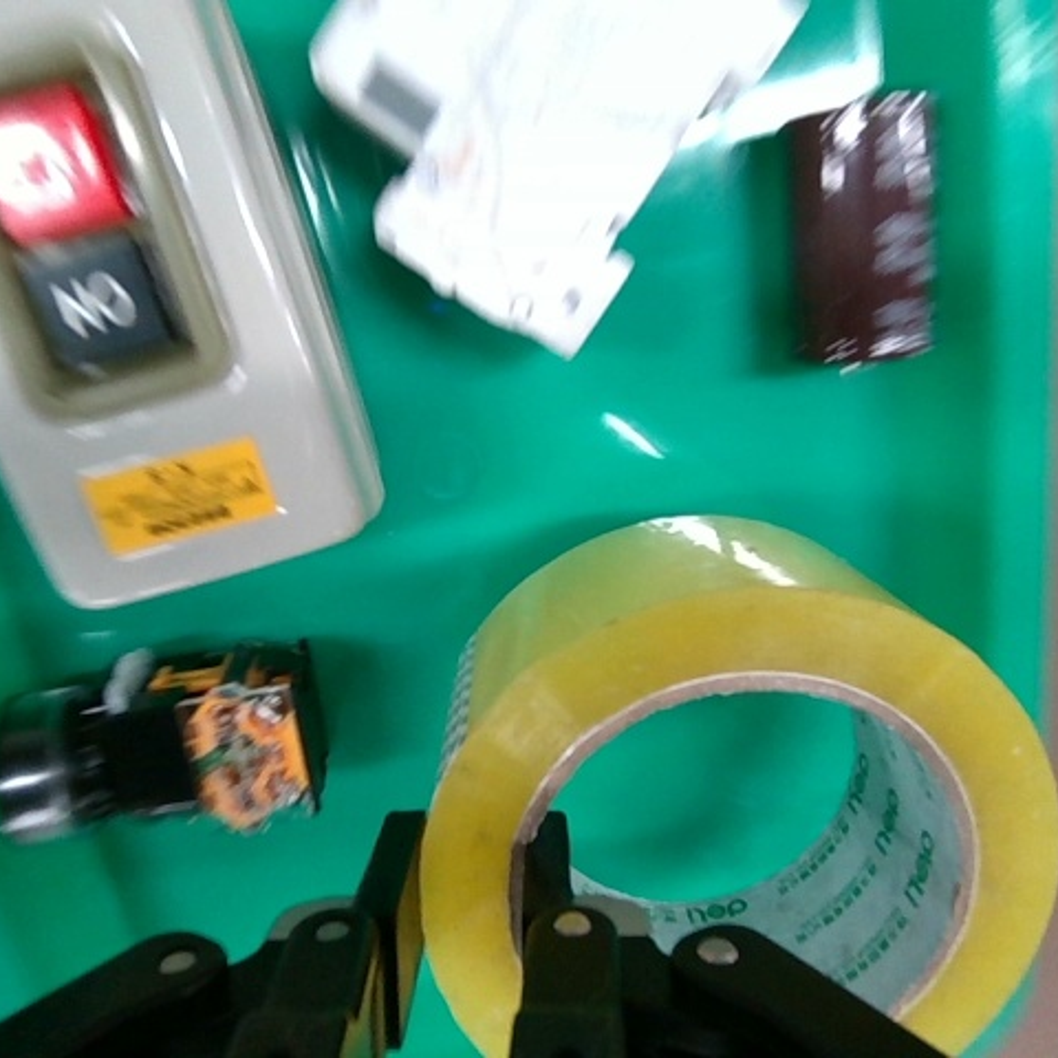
Question: Along its longest axis, how long is the dark capacitor seen at x=862, y=159?
Answer: 2.0 in.

Question: What gripper opening do I need for the dark capacitor seen at x=862, y=159?
Answer: 1.0 in.

